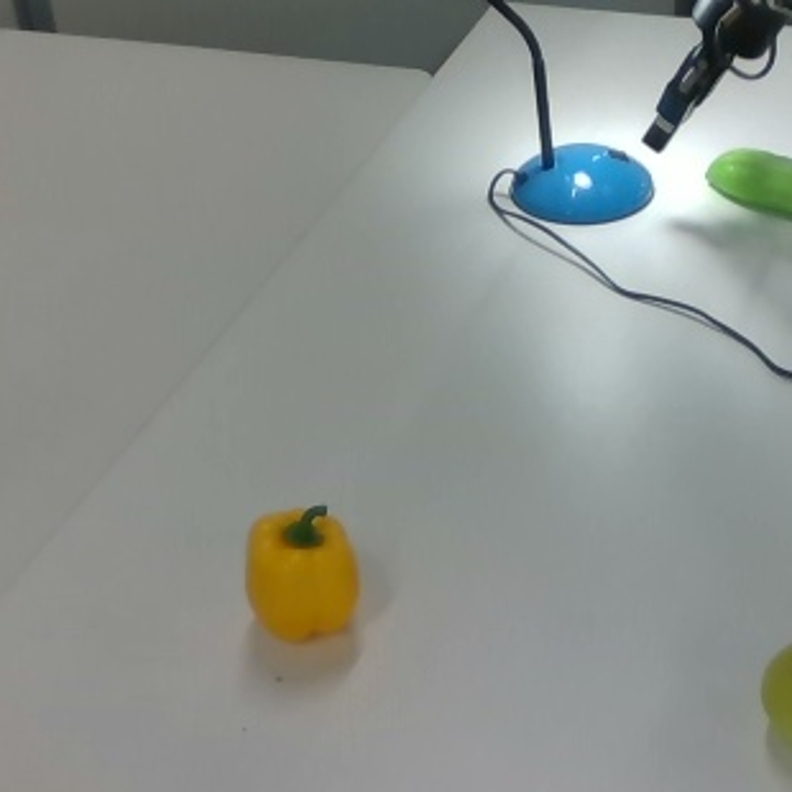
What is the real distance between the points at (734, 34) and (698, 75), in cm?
4.6
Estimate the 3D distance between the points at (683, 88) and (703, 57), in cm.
3.3
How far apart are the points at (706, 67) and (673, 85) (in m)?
0.034
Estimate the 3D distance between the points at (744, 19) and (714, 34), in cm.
3.0
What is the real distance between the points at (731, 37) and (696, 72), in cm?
4.3
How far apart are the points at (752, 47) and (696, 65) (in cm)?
5.0
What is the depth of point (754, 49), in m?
1.344
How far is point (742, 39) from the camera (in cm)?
133.4
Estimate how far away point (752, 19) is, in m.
1.320
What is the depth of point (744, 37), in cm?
133.2
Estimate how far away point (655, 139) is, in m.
1.436
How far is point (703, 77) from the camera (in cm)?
135.8
